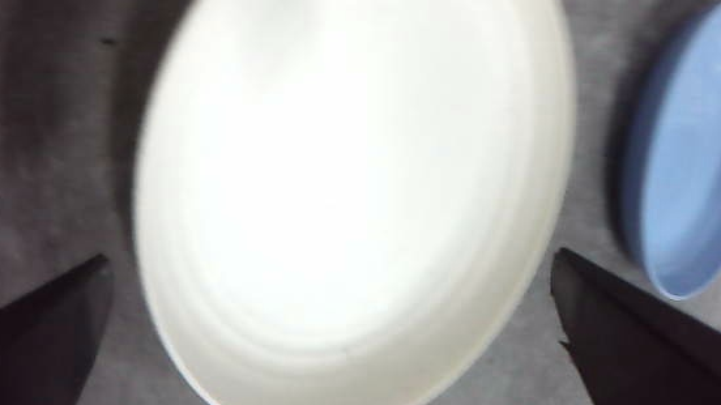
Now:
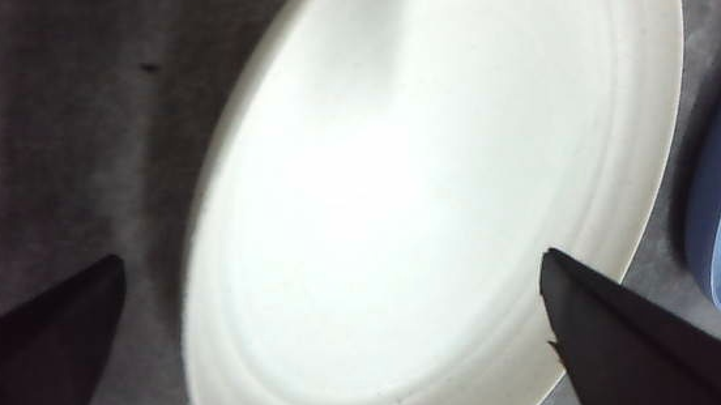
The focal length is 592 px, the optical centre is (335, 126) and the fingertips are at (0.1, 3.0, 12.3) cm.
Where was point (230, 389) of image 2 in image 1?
[189, 317]
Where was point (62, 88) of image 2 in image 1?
[43, 55]
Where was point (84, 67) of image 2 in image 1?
[59, 39]
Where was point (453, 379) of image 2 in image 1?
[398, 335]
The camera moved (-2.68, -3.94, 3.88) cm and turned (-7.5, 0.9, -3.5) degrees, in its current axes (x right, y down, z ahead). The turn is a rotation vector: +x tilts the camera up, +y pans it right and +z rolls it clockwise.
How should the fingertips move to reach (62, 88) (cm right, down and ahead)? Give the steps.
Same point in image 1: (43, 55)
Lens distortion: small
With the camera's turn undone = (43, 55) rotated by (7.5, -0.9, 3.5) degrees = (31, -45)
Shift in y = -45 − 88 = -133 px
Pixels from centre = -45 − 126 = -171 px
Depth = (focal length × move down − pixels from centre × move ahead) / shift = (592 × (-3.94) − (-171) × 3.88) / (-133) = (-2332.48 − (-663.48)) / (-133) = -1669 / (-133) = 12.5 cm
Right of the camera = (x − centre x) × depth / focal length = (62 − 335) × 12.5 / 592 = -5.8 cm
Down from the camera = (y − centre y) × depth / focal length = (88 − 126) × 12.5 / 592 = -0.8 cm
From the fingertips = (right, down, depth) − fingertips = (-5.8, -0.8, 12.5) − (0.1, 3.0, 12.3) = (-5.9, -3.8, 0.2) cm
Would closing now pinch that exact spot? no
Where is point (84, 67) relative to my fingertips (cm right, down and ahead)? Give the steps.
Same point in image 1: (59, 39)
Lens distortion: small
With the camera's turn undone = (59, 39) rotated by (7.5, -0.9, 3.5) degrees = (47, -61)
Shift in y = -61 − 67 = -128 px
Pixels from centre = -61 − 126 = -187 px
Depth = (focal length × move down − pixels from centre × move ahead) / shift = (592 × (-3.94) − (-187) × 3.88) / (-128) = (-2332.48 − (-725.56)) / (-128) = -1606.92 / (-128) = 12.6 cm
Right of the camera = (x − centre x) × depth / focal length = (84 − 335) × 12.6 / 592 = -5.3 cm
Down from the camera = (y − centre y) × depth / focal length = (67 − 126) × 12.6 / 592 = -1.3 cm
From the fingertips = (right, down, depth) − fingertips = (-5.3, -1.3, 12.6) − (0.1, 3.0, 12.3) = (-5.4, -4.3, 0.3) cm
Would closing now pinch that exact spot? no
